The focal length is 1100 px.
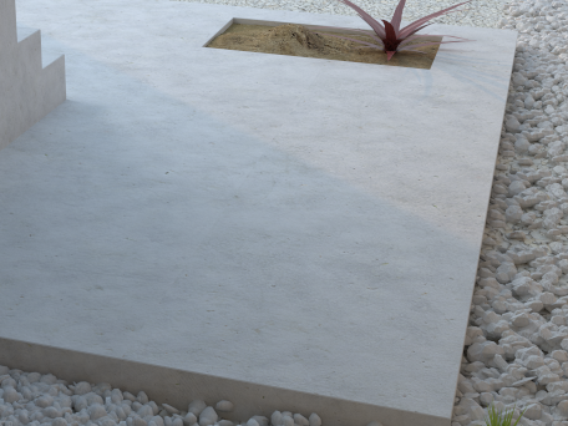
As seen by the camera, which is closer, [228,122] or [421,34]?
[228,122]

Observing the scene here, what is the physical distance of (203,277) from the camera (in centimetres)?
298

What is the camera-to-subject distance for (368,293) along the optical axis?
9.69ft

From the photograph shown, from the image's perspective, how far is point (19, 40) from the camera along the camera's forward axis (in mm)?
3810

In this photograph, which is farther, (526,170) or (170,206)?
(526,170)

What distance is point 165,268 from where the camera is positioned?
9.91 feet

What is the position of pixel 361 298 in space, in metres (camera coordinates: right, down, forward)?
(0.20, 0.23, 2.93)

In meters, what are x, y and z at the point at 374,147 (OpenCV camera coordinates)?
(0.31, -0.23, 3.94)

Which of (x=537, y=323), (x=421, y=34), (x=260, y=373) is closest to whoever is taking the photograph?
(x=260, y=373)

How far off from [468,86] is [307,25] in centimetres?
110

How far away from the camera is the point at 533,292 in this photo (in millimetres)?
3170

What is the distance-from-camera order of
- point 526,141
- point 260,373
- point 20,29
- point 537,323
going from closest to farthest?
point 260,373 → point 537,323 → point 20,29 → point 526,141

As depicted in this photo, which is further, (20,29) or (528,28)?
(528,28)

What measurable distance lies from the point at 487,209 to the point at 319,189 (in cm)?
55

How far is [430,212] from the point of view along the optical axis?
11.3 feet

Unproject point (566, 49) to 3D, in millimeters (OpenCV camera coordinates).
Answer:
(1347, -783, 5503)

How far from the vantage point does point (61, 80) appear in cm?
420

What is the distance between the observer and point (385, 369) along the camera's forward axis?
103 inches

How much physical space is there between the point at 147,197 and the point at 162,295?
65cm

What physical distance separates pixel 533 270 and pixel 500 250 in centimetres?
13

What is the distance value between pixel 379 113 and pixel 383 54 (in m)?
0.90

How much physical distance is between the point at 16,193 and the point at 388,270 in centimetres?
121

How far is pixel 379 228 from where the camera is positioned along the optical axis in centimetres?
333
